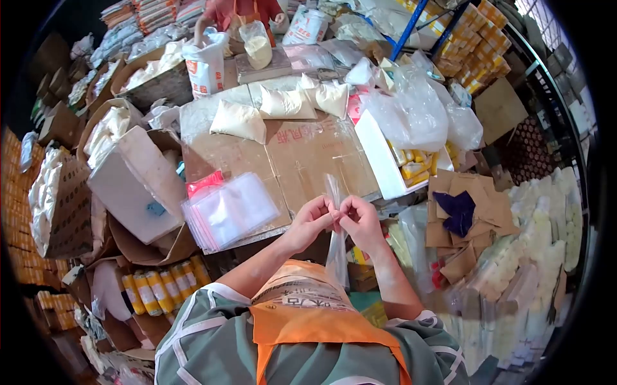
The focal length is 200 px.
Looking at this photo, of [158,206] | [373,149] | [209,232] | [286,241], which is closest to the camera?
[286,241]

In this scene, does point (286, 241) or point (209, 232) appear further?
point (209, 232)

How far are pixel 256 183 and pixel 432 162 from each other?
0.951m

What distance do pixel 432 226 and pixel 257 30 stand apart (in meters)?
1.384

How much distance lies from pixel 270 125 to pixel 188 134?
0.467 m

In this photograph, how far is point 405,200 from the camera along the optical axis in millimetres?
1073

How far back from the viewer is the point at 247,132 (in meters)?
0.930

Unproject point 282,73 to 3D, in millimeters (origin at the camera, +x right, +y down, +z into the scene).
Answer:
(-117, -655, 1069)

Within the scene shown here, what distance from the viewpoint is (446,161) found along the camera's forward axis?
2.899 ft

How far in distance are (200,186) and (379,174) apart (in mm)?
860

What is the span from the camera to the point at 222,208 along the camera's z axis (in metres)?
0.853

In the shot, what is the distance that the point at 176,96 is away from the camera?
1.312 metres

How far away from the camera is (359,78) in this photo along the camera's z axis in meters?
1.005

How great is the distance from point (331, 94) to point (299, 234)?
0.911 meters

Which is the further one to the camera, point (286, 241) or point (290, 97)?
point (290, 97)

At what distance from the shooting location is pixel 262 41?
0.854 meters

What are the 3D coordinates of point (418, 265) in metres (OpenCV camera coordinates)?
(0.641, 0.460, 0.871)

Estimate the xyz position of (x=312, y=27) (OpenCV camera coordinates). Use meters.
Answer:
(0.101, -1.456, 1.442)

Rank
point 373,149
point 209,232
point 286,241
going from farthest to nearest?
point 373,149 > point 209,232 > point 286,241

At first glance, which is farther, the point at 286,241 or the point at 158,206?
the point at 158,206

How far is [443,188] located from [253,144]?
0.996 metres

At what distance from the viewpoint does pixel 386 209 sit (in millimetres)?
1032

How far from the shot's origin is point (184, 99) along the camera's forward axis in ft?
4.704
